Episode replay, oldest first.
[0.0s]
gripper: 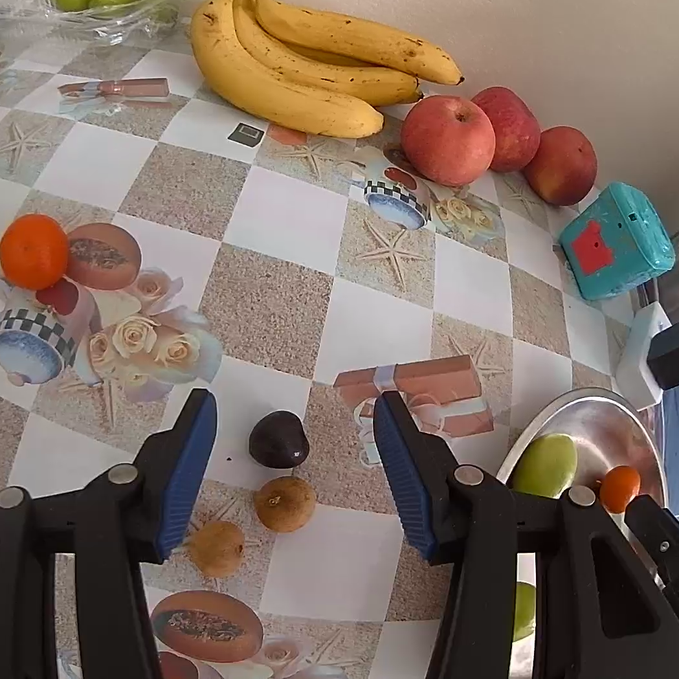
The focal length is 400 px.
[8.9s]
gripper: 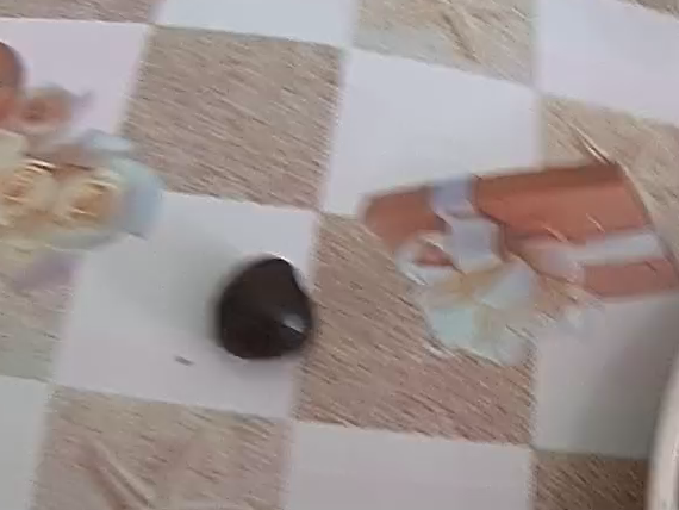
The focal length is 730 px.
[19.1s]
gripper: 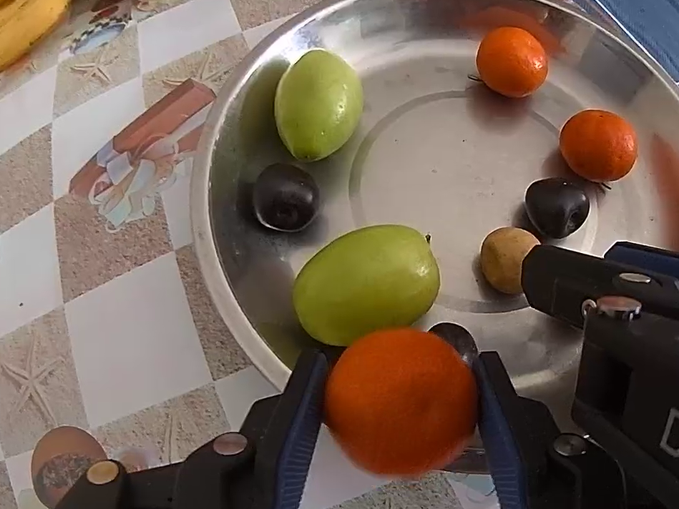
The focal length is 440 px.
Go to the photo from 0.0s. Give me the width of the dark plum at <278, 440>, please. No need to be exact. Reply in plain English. To grasp the dark plum at <278, 440>, the gripper must open about 26 millimeters.
